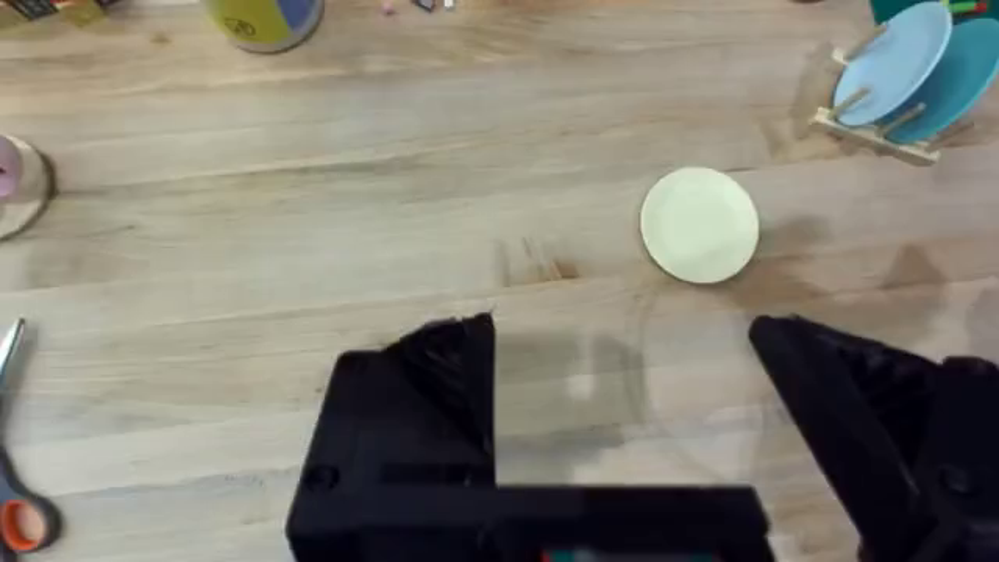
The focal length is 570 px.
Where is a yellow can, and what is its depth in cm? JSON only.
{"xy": [261, 24], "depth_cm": 51.8}
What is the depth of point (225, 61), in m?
0.563
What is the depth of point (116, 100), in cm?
55.1
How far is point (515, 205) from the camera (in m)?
0.552
